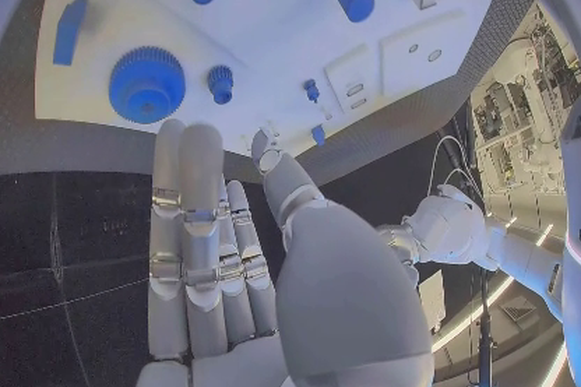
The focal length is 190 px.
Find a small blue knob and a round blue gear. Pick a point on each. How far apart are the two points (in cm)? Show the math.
Small blue knob: pixel (221, 83), depth ~ 13.0 cm
Round blue gear: pixel (145, 84), depth ~ 9.2 cm
Gap in the image plane ~ 4.5 cm
Depth gap = 13.0 - 9.2 = 3.8 cm
Distance = sqrt(gap in the image plane**2 + depth gap**2) = sqrt(4.5**2 + 3.8**2) = 5.9 cm
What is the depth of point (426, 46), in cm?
15.1
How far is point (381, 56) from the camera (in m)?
0.165
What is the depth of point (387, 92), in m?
0.236
